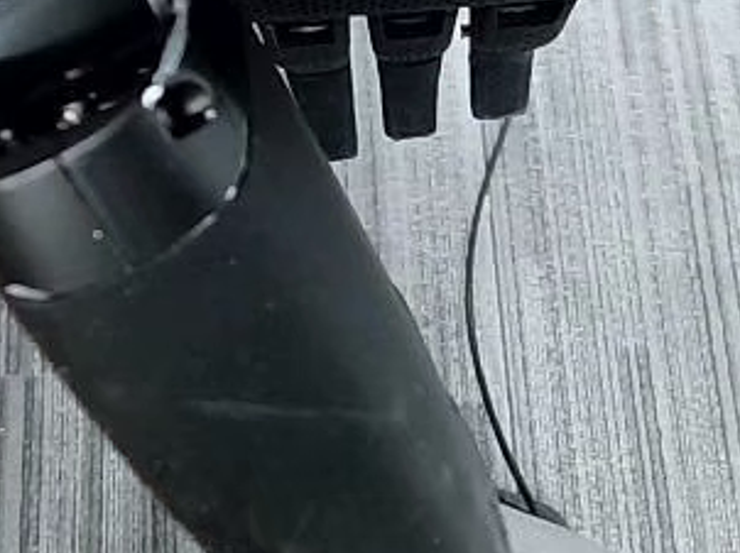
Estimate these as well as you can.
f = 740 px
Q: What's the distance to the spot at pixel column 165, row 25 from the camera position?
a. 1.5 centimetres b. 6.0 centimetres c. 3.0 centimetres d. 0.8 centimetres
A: b.
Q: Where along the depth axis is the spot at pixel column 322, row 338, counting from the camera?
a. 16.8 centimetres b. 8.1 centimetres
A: b.
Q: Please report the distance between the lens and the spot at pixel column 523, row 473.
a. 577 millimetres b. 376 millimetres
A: a.
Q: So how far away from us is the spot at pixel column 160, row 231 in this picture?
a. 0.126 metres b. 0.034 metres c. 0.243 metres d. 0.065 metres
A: d.
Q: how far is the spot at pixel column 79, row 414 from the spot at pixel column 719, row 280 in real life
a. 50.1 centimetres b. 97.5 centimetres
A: a.
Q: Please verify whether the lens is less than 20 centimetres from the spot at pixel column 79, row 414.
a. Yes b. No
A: b.
